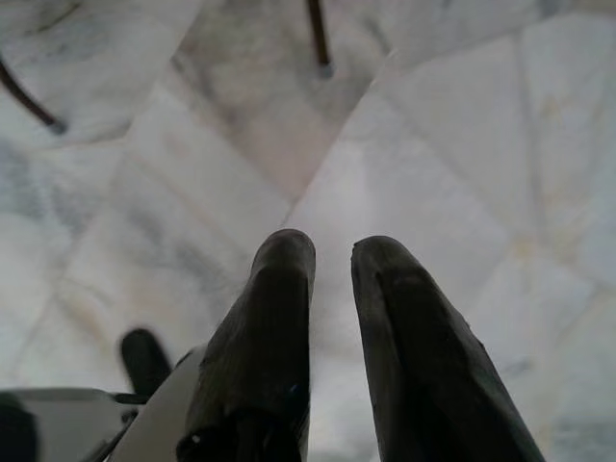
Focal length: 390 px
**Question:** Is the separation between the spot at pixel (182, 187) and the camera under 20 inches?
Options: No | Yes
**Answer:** No

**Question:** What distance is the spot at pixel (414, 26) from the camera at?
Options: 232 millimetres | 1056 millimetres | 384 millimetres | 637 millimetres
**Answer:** 637 millimetres

